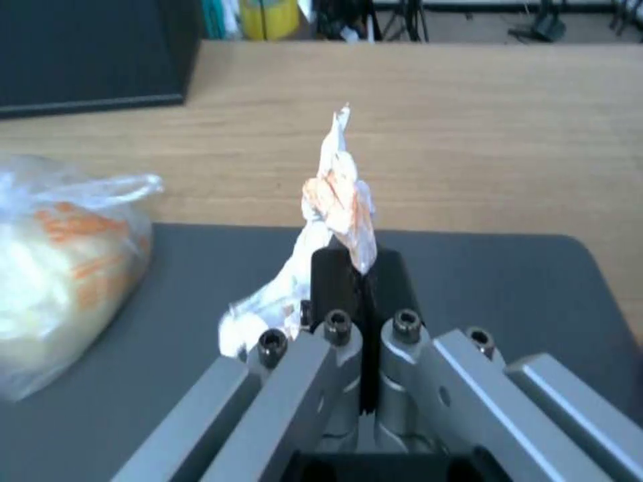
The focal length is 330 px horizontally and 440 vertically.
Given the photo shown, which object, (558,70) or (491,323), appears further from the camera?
(558,70)

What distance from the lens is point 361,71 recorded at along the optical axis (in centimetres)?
39.0

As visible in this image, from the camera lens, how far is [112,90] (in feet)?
1.113

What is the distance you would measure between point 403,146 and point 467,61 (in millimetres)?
172

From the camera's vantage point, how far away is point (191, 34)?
0.385 meters

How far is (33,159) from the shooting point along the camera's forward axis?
0.238 m

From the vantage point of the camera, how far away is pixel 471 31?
2.436 meters

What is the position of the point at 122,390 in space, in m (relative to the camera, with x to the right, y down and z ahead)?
(-0.116, 0.066, 0.187)

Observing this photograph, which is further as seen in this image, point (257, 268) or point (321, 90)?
point (321, 90)

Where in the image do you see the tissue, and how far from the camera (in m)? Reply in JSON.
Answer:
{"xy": [339, 194], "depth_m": 0.127}

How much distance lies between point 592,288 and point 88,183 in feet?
1.222

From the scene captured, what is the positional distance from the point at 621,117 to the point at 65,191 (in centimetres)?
53.3

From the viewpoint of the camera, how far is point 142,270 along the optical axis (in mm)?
226

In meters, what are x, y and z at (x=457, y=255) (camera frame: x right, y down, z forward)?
(0.102, 0.009, 0.246)

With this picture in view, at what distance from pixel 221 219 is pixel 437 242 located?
0.171 meters

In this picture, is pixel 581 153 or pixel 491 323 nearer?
pixel 491 323

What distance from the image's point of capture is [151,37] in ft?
1.034

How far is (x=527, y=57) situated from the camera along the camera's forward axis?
422 mm
